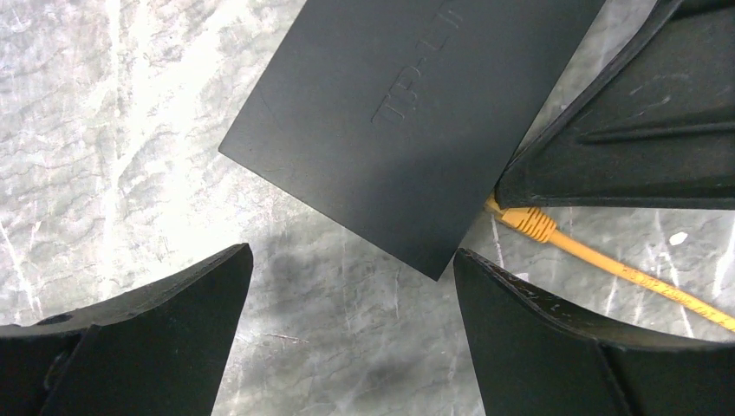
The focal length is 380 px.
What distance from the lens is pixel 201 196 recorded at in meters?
0.168

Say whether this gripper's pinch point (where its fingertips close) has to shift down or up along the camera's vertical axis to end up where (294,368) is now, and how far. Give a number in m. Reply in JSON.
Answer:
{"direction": "down", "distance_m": 0.055}

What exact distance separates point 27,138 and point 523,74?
0.214 metres

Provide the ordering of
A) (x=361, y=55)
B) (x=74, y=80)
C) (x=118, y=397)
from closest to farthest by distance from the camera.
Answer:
(x=118, y=397) → (x=361, y=55) → (x=74, y=80)

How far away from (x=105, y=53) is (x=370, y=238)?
0.145 m

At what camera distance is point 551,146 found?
0.135 metres

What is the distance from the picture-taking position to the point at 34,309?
0.167 meters

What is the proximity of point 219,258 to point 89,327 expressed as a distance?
57 mm

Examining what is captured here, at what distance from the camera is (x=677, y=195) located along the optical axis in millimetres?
116

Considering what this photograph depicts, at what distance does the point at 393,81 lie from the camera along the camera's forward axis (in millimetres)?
142

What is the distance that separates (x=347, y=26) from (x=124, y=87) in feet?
0.344

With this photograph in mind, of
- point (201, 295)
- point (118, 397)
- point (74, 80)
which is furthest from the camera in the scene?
point (74, 80)

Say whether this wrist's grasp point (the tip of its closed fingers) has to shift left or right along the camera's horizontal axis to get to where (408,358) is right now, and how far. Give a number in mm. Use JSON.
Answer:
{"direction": "right", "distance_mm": 26}

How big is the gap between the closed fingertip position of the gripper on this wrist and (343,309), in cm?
3.5

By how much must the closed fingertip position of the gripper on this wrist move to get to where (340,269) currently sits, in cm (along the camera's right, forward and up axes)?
(-0.6, 2.1, -0.9)

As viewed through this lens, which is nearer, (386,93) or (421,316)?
(386,93)

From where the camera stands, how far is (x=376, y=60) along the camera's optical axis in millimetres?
141

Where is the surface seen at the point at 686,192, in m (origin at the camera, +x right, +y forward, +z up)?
(0.100, 0.115, 0.005)

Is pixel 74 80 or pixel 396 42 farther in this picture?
pixel 74 80

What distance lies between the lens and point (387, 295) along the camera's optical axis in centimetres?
17.1

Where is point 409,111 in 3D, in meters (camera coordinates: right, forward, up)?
(0.016, 0.142, 0.038)

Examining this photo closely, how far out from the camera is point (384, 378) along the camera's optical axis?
17.2cm

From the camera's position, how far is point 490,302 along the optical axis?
108 mm

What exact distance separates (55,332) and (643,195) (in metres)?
0.158

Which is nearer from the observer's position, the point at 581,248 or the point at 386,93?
the point at 386,93

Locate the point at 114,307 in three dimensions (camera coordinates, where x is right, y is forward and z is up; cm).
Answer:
(-5.7, 8.4, -2.2)
